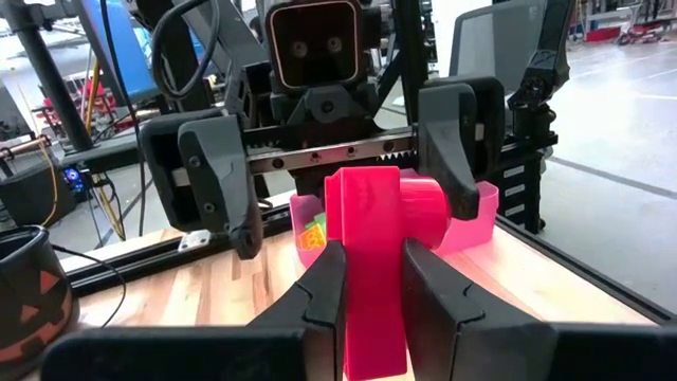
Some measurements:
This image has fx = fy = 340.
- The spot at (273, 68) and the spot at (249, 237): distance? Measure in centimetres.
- 10.1 cm
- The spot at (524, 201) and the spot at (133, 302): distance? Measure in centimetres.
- 69.7 cm
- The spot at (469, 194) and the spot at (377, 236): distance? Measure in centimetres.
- 4.5 cm
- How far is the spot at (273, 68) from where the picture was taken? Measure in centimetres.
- 17.7 cm
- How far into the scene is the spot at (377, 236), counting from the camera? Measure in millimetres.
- 94 mm
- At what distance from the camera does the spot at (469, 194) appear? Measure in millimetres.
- 120 mm
